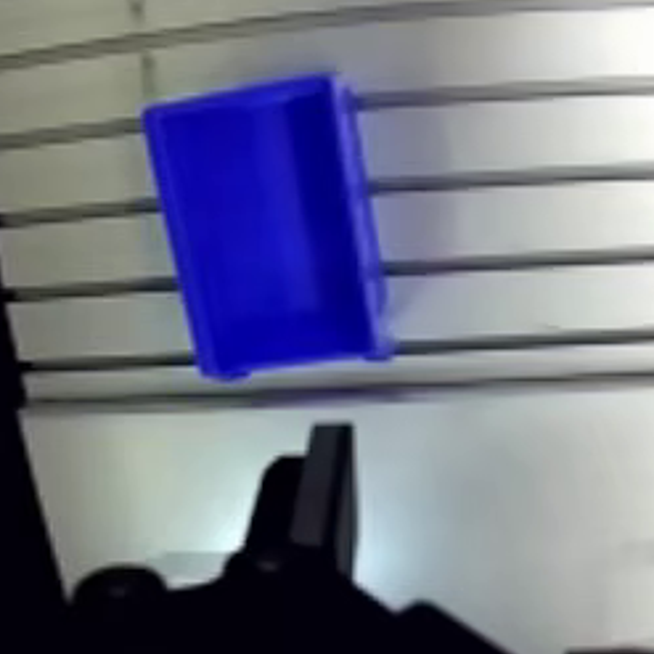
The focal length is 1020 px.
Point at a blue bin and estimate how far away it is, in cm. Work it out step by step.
Pixel: (255, 154)
Edge pixels: (174, 248), (370, 212)
Span in pixels = √((370 - 174)² + (248 - 212)²) = 199 px
Actual span ≈ 10.7 cm
Distance = focal length × actual span / span in pixels = 1020 × 10.7 / 199 = 54.8 cm
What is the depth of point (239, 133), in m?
0.578
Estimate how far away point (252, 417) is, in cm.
62.7
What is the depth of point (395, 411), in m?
0.618
